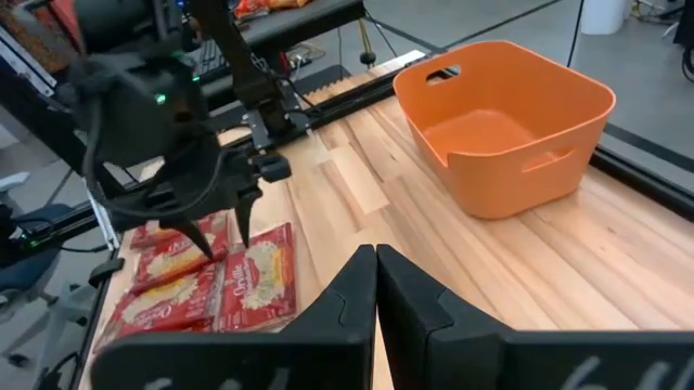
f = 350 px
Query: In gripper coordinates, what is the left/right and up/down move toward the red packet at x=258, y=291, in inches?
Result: left by 4.8 / down by 8.6
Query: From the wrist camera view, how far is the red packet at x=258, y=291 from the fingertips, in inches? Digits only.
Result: 15.0
